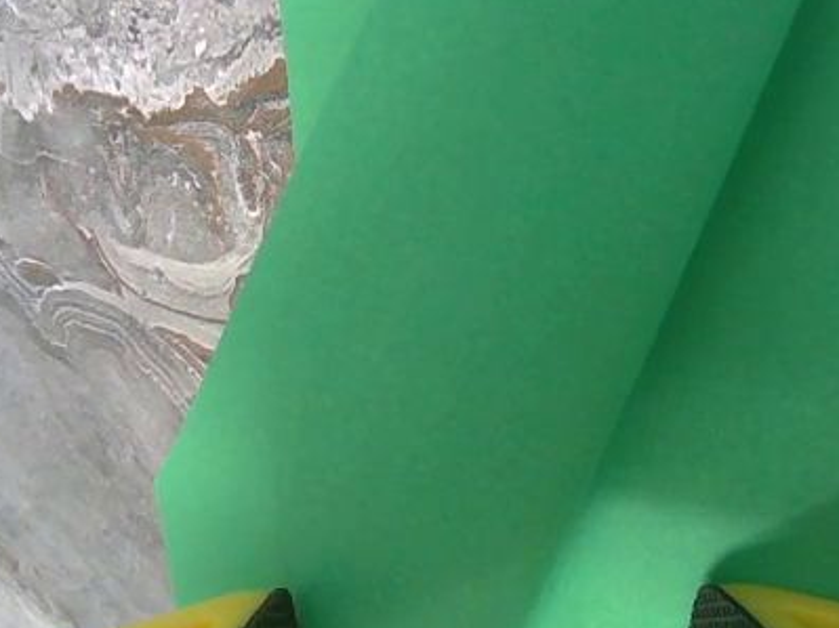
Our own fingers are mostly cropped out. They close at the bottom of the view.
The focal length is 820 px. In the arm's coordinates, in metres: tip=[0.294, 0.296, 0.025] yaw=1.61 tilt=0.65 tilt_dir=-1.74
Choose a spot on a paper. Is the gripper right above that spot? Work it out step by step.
Paper: at (659, 227)
Spot straight below the gripper: (501, 622)
Error right in the image ≈ 0.015 m
Error up in the image ≈ 0.046 m
Image right, in the arm's axes = (cos(yaw), sin(yaw)) = (cos(1.61), sin(1.61)) = (-0.039, 0.999)
Image up, in the arm's axes = (-sin(yaw), cos(yaw)) = (-0.999, -0.039)
Move = error right × image right + error up × image up = 0.015 × (-0.039, 0.999) + 0.046 × (-0.999, -0.039) = (-0.047, 0.013) m
Goal = tip + move = (0.294, 0.296) + (-0.047, 0.013) = (0.247, 0.309) m
Length of the move = √((-0.047)² + 0.013²) = 0.049 m
Lined up (within 0.02 m)? 0.049 ≥ 0.02, so no
